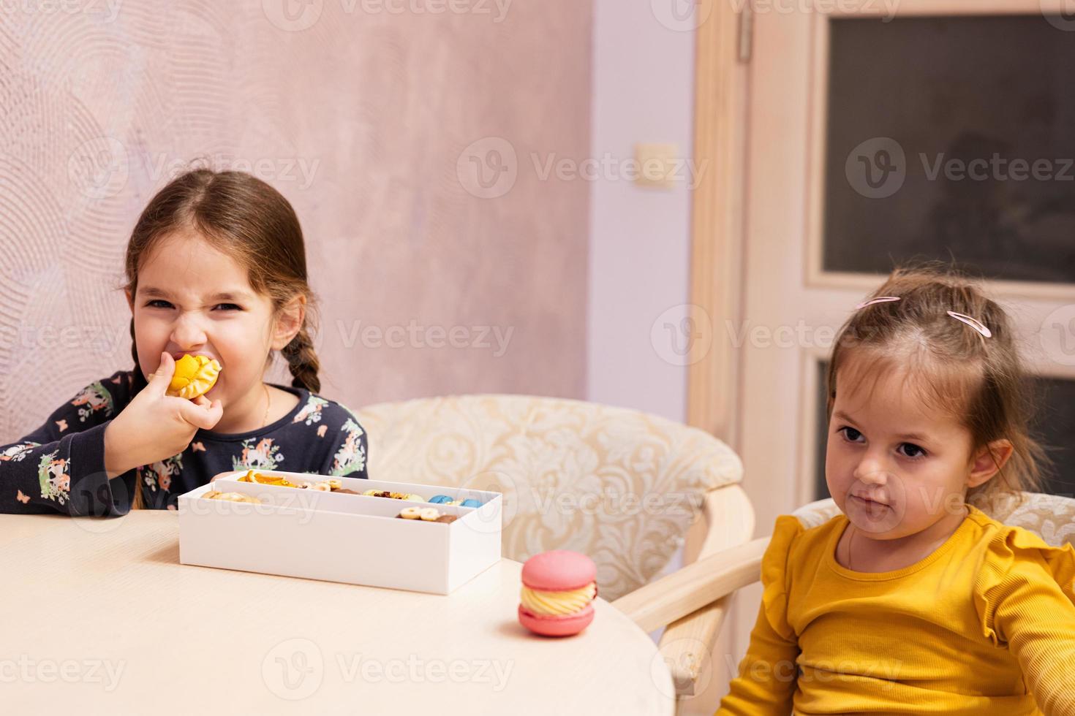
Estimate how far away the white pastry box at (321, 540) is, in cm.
194.6
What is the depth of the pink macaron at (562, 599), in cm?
186.7
